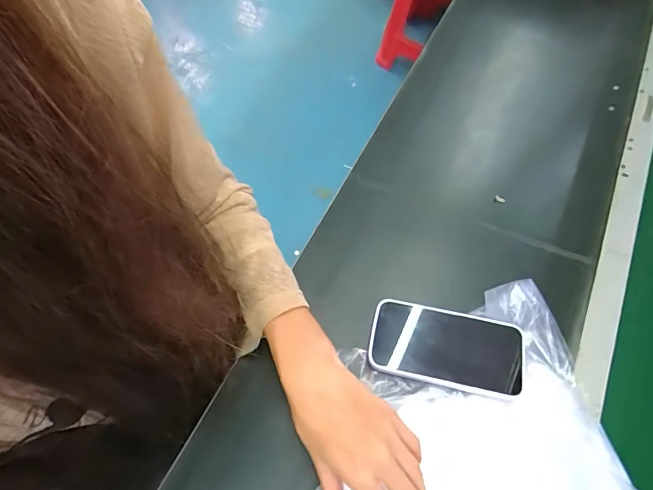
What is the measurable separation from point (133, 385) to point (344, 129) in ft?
5.517

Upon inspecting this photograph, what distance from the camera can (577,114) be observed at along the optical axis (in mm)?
564

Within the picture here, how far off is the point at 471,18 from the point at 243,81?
4.683 feet

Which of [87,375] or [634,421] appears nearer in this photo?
[87,375]

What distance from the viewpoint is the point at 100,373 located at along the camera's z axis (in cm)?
24.8

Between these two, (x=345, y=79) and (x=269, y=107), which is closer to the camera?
(x=345, y=79)

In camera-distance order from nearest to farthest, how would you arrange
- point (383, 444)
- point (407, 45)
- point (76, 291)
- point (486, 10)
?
1. point (76, 291)
2. point (383, 444)
3. point (486, 10)
4. point (407, 45)

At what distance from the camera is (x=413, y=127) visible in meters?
0.545

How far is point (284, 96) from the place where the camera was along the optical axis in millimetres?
1906

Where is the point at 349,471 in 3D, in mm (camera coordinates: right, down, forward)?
(18, 172, 309)

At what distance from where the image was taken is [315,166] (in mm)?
1965

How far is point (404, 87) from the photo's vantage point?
57.8 centimetres

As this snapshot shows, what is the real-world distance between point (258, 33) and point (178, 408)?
181.7 cm

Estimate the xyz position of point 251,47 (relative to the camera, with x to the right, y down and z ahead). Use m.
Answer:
(-0.336, -0.883, 1.817)

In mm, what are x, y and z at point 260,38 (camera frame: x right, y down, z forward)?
(-288, -895, 1764)

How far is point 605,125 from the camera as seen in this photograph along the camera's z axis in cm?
55.0

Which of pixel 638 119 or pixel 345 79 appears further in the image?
pixel 345 79

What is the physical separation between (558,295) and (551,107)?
293 millimetres

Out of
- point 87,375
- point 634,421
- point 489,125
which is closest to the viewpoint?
point 87,375

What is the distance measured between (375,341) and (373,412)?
0.094 m

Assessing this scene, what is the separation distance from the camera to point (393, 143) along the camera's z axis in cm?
53.4

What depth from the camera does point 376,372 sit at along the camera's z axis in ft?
1.336

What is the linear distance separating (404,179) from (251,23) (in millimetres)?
1574
